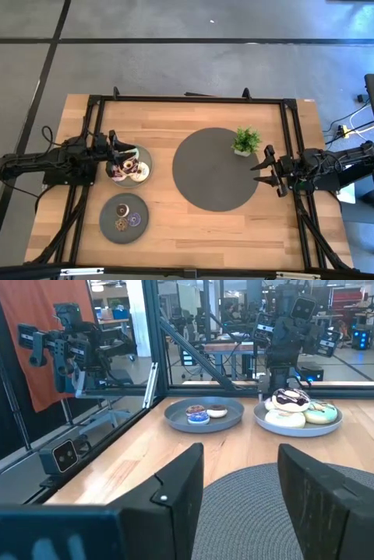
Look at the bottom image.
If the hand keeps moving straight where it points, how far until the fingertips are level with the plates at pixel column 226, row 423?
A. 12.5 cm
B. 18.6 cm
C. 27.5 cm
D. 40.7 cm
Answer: D
